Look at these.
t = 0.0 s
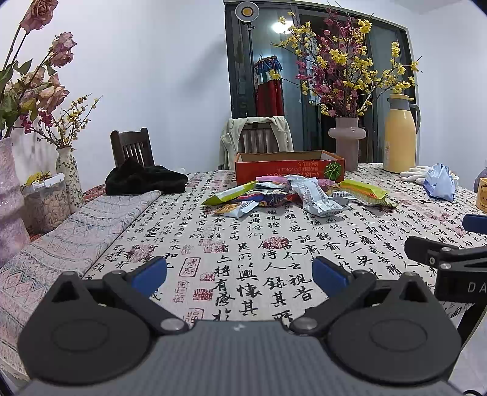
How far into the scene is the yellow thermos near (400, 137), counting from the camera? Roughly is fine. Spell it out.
Twenty-six inches
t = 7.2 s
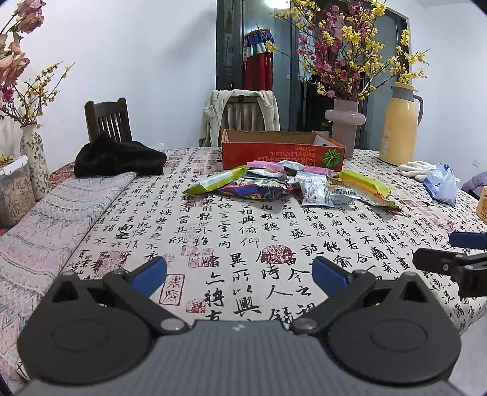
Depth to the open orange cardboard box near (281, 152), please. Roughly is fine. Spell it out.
Twenty-one inches
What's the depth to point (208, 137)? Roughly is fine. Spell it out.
Fifty-eight inches
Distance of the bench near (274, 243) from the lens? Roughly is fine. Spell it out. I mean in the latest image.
Twelve inches
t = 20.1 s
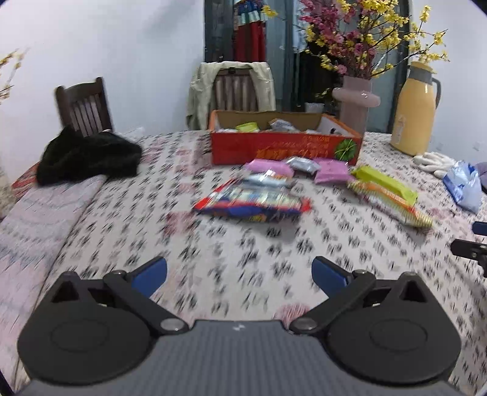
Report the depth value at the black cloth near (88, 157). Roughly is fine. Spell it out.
Fifteen inches
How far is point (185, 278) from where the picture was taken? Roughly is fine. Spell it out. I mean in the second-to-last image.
Nine inches
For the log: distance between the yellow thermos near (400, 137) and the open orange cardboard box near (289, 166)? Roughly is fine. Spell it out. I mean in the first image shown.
Nineteen inches
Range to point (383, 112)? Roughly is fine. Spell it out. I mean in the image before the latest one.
Eighty-five inches
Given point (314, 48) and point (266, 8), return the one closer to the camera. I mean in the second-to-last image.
Point (314, 48)
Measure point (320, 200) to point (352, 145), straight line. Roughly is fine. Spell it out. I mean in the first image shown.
Seventeen inches
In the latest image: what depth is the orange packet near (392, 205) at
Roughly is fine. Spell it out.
Twelve inches
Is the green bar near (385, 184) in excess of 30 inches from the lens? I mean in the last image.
No
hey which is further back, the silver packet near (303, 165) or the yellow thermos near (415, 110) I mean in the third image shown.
The yellow thermos
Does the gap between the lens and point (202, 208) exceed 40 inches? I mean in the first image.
No
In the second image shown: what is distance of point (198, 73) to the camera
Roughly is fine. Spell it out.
Sixty-nine inches
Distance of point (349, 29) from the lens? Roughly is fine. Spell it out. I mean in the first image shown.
Twenty-two inches
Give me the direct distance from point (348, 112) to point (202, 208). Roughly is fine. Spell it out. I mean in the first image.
Twenty-five inches
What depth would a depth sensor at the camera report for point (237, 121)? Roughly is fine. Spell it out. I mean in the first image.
Sixty inches
